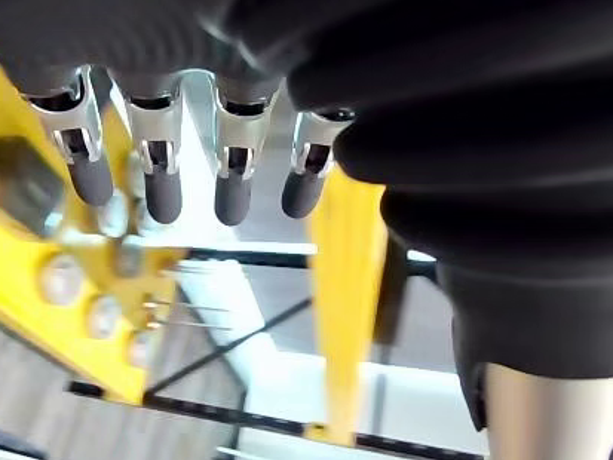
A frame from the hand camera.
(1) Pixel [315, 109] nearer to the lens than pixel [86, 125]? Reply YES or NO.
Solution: YES
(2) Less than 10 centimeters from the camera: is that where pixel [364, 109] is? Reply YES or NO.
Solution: YES
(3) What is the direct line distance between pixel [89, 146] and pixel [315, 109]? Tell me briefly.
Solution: Estimated: 10.6 centimeters.
